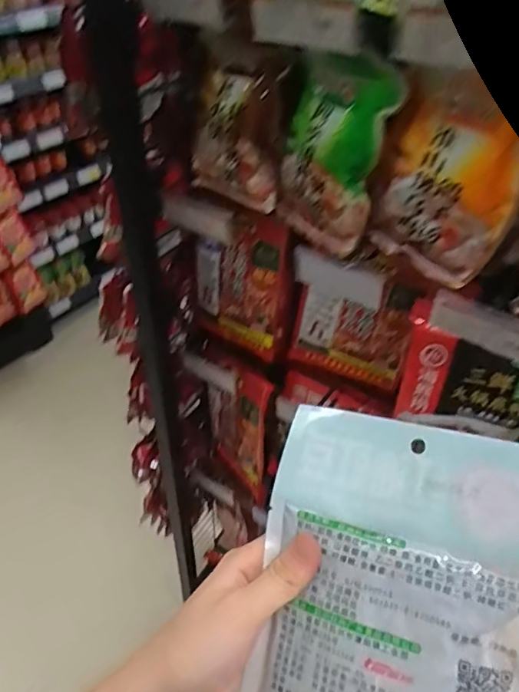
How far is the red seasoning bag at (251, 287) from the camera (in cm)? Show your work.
Endpoints: (265, 215), (265, 362)
True size ≈ 20.8 cm
Size in the image = 362 - 215 = 147 px
Focal length ≈ 540 px
Depth = focal length * true size / size in the image = 540 * 20.8 / 147 = 76.4 cm
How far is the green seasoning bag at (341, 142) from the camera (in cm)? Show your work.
Endpoints: (368, 52), (309, 241)
True size ≈ 21.4 cm
Size in the image = sqrt((368 - 309)^2 + (241 - 52)^2) = 198 px
Depth = focal length * true size / size in the image = 540 * 21.4 / 198 = 58.4 cm
